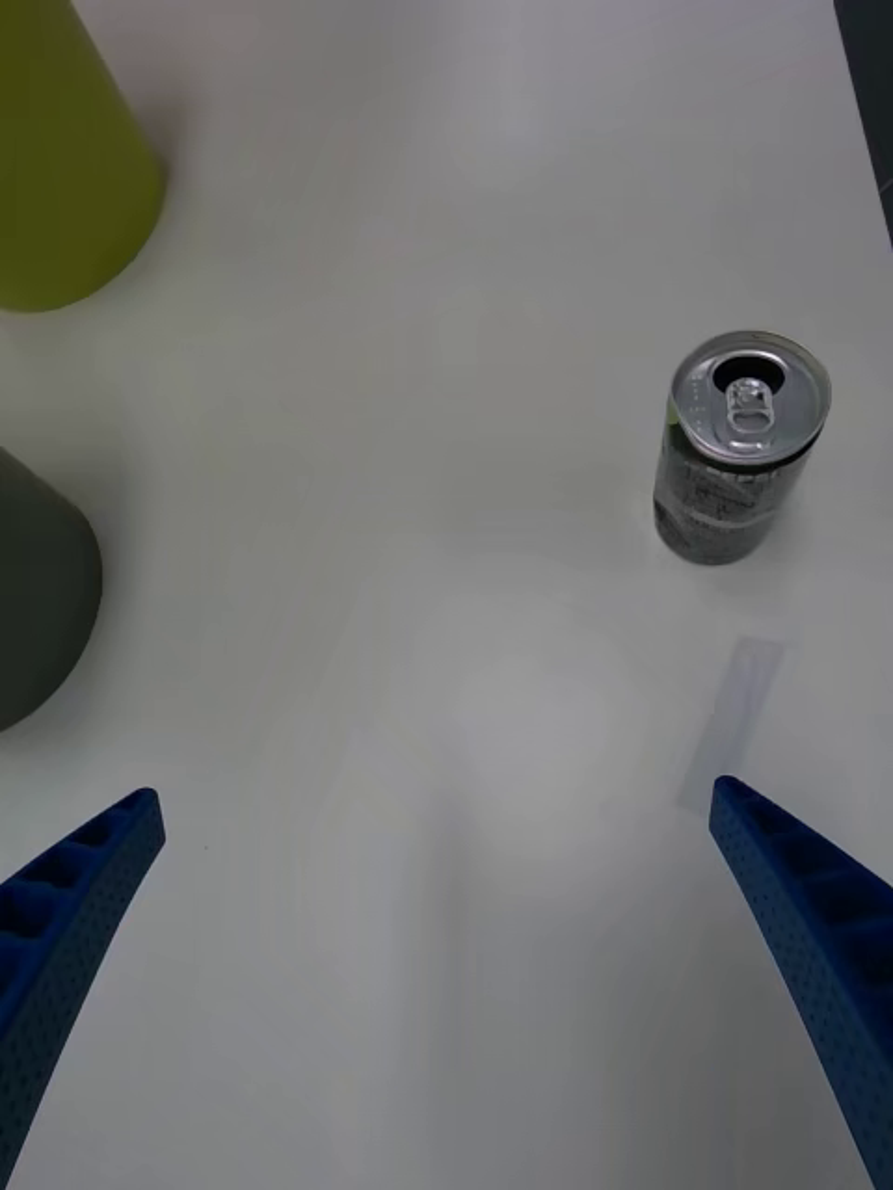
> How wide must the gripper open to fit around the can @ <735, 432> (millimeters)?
Maybe 52mm.
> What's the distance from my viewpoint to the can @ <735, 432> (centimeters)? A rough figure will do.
The depth is 25cm.
